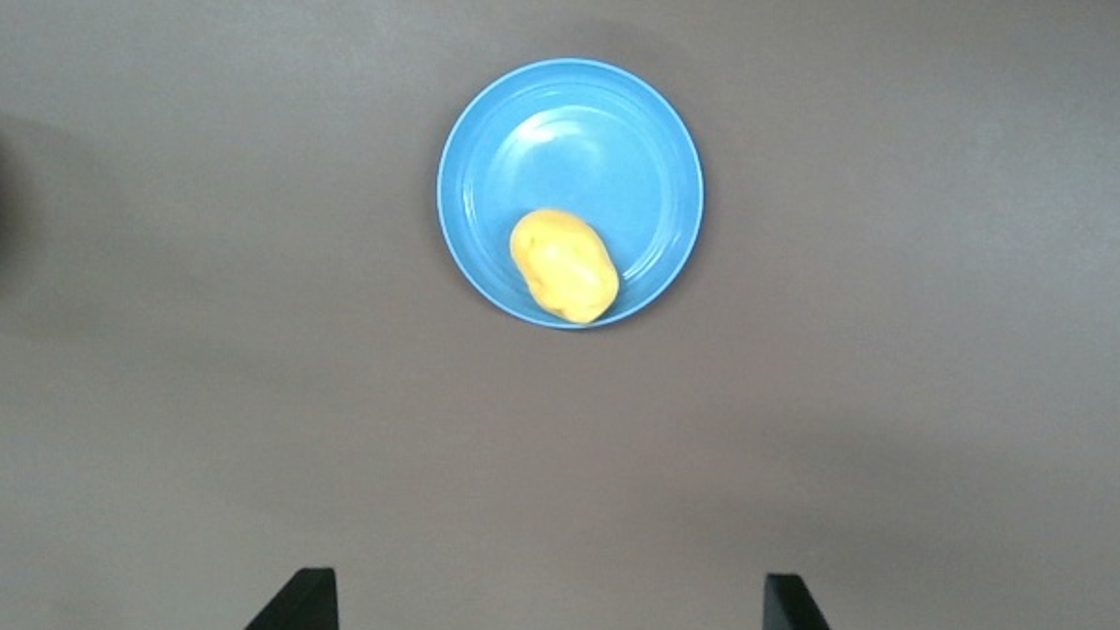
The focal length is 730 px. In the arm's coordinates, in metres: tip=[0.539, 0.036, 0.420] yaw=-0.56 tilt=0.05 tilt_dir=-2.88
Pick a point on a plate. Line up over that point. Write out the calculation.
Plate: pixel (573, 135)
Where the gripper would land: (605, 321)
Offset right in the picture: about -0.024 m
Offset up in the picture: about 0.141 m
Picture right, in the arm's axes = (cos(yaw), sin(yaw)) = (cos(-0.56), sin(-0.56)) = (0.847, -0.531)
Picture up, in the arm's axes = (-sin(yaw), cos(yaw)) = (0.531, 0.847)
Move = offset right * picture right + offset up * picture up = -0.024 * (0.847, -0.531) + 0.141 * (0.531, 0.847) = (0.055, 0.132) m
New position = tip + move = (0.539, 0.036) + (0.055, 0.132) = (0.594, 0.168) m
Distance to move = sqrt(0.055^2 + 0.132^2) = 0.143 m
Lined up to begin with (within 0.02 m)? 0.143 >= 0.02, so no
